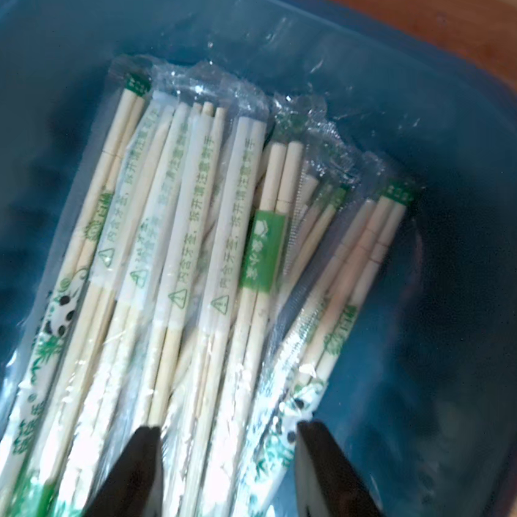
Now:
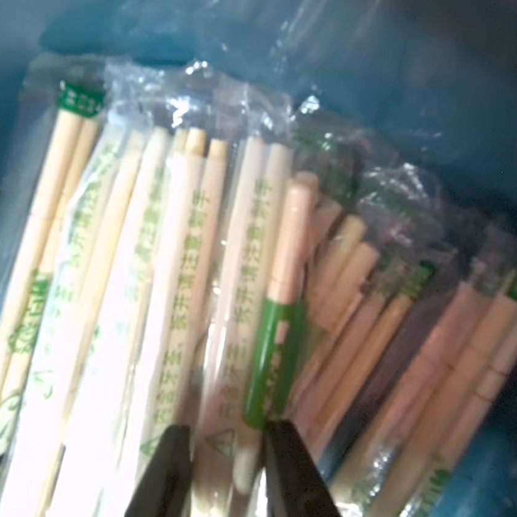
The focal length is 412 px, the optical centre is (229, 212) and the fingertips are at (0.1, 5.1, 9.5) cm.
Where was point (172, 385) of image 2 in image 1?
[189, 257]
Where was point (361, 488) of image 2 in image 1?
[304, 328]
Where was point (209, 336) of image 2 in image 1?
[214, 232]
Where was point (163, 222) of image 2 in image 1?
[184, 157]
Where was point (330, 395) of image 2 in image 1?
[288, 272]
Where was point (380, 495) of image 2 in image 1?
[315, 330]
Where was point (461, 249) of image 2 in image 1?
[361, 173]
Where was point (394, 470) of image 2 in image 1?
[325, 314]
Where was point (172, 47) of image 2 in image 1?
[191, 53]
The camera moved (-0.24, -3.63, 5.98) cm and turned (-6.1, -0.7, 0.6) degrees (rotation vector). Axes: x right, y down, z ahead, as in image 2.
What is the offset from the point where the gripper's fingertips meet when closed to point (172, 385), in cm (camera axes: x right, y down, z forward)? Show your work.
Same point in image 1: (189, 257)
Lens distortion: small
Without the rotation = (189, 257) rotated by (6.1, 0.7, -0.6) degrees = (195, 213)
Shift in y = 213 - 385 = -172 px
Pixels from centre = 213 - 212 = 1 px
Depth = (focal length × move down - pixels from centre × move ahead) / shift = (412 × (-3.63) - 1 × 5.98) / (-172) = (-1495.56 - 5.98) / (-172) = -1501.54 / (-172) = 8.7 cm
Right of the camera ≈ -1.2 cm
Down from the camera ≈ 3.5 cm
Offset = (right, down, depth) - fingertips = (-1.2, 3.5, 8.7) - (0.1, 5.1, 9.5) = (-1.3, -1.6, -0.8) cm
Between the fingers? maybe
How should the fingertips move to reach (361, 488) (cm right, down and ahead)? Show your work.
Same point in image 1: (304, 328)
Lens distortion: small
Without the rotation = (304, 328) rotated by (6.1, 0.7, -0.6) degrees = (308, 281)
Shift in y = 281 - 488 = -207 px
Pixels from centre = 281 - 212 = 69 px
Depth = (focal length × move down - pixels from centre × move ahead) / shift = (412 × (-3.63) - 69 × 5.98) / (-207) = (-1495.56 - 412.62) / (-207) = -1908.18 / (-207) = 9.2 cm
Right of the camera ≈ 3.0 cm
Down from the camera ≈ 5.8 cm
Offset = (right, down, depth) - fingertips = (3.0, 5.8, 9.2) - (0.1, 5.1, 9.5) = (2.9, 0.7, -0.3) cm
Between the fingers? maybe
